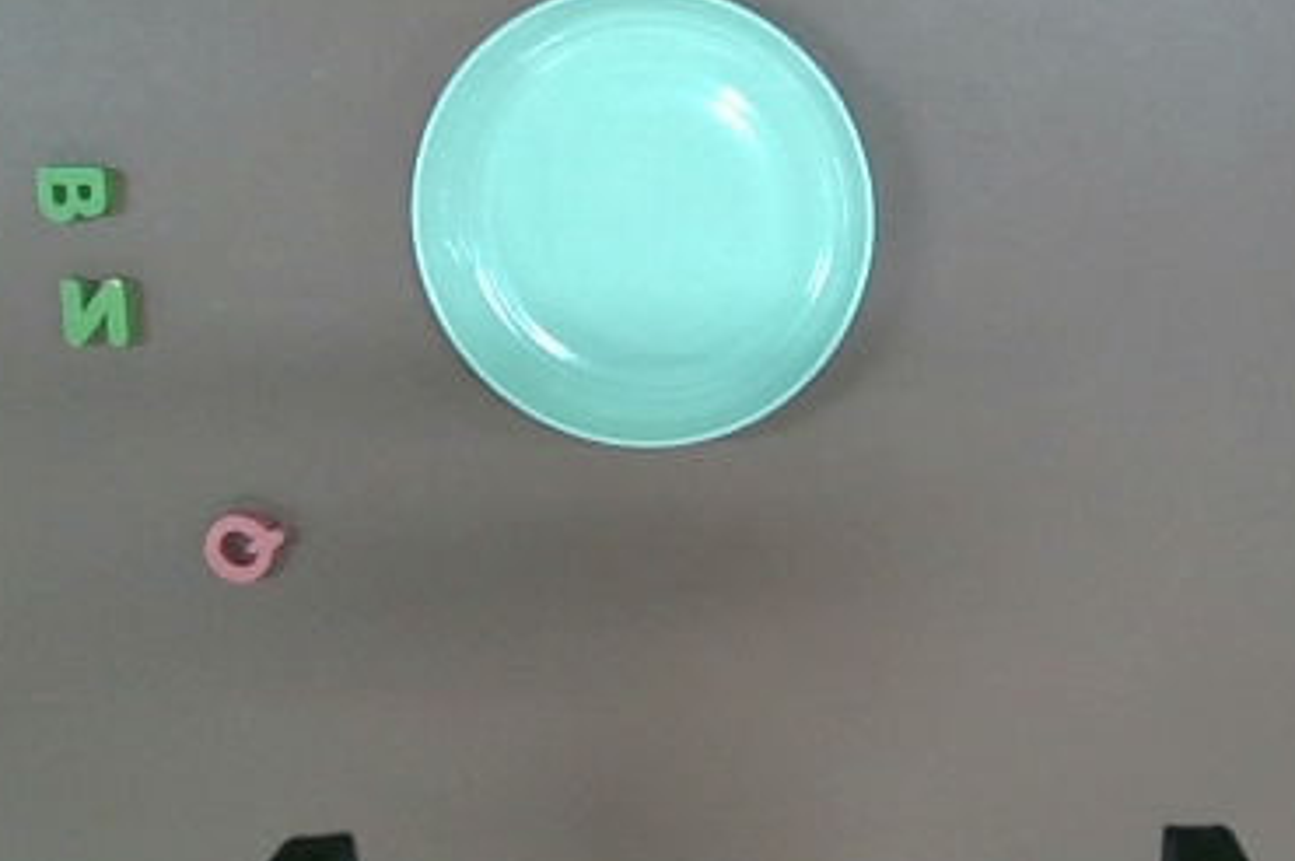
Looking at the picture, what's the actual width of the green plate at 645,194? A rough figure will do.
0.20 meters
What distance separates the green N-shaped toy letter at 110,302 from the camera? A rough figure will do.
0.61 meters
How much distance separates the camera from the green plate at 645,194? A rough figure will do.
0.60 meters
